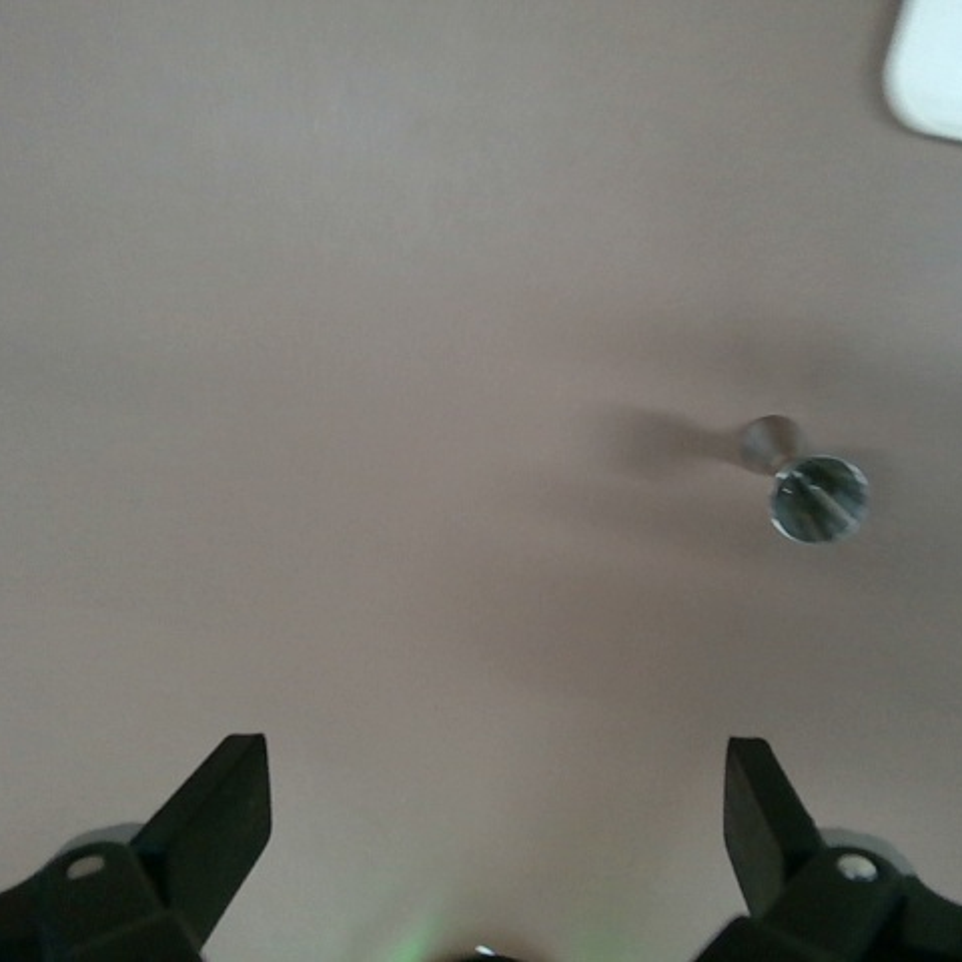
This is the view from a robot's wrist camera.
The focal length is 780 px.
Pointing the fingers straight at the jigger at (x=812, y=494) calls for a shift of 14.6 cm to the right and 4.0 cm up.
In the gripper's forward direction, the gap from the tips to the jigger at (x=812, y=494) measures 23.5 cm.
